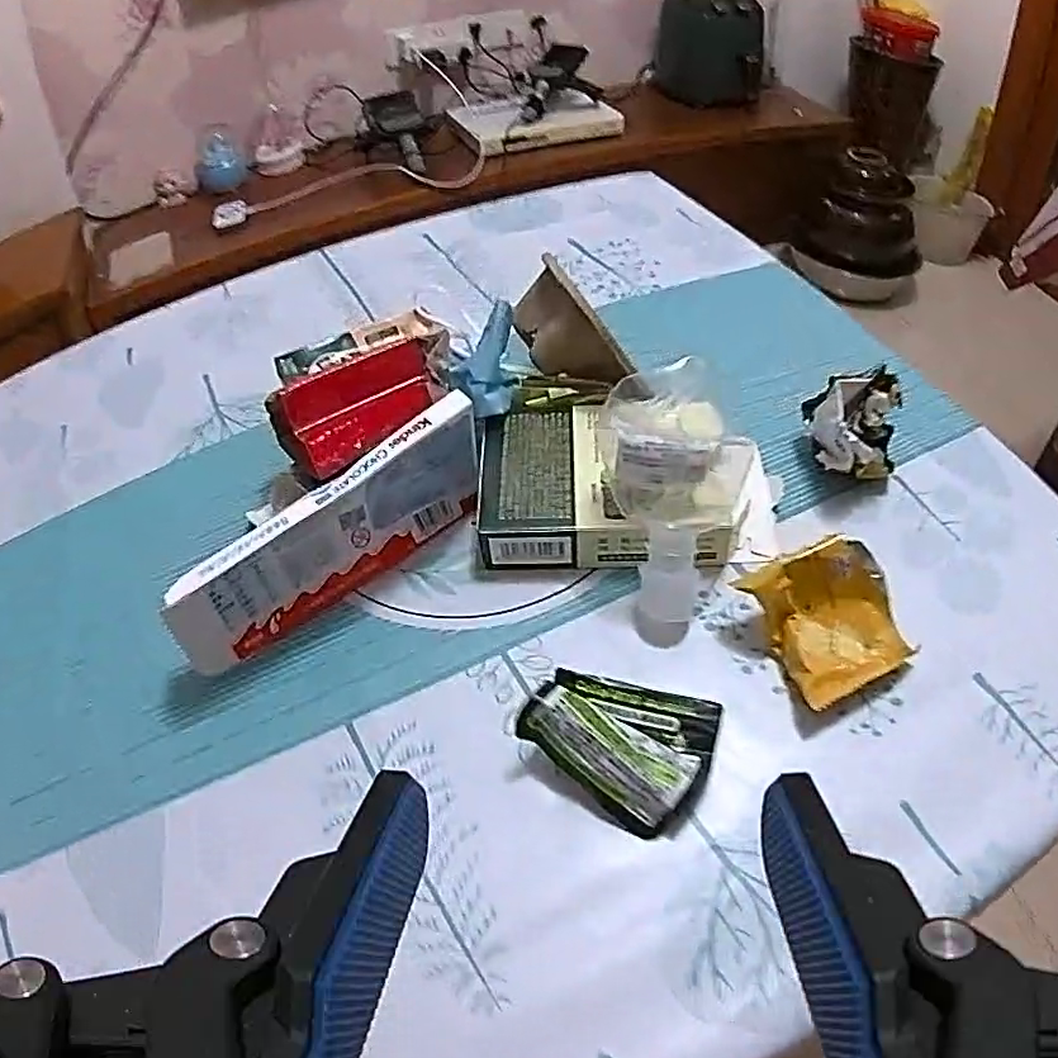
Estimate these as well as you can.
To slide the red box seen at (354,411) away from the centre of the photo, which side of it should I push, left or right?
right
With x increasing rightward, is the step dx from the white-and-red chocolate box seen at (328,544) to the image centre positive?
yes
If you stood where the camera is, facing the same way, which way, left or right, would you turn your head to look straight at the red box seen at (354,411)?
left
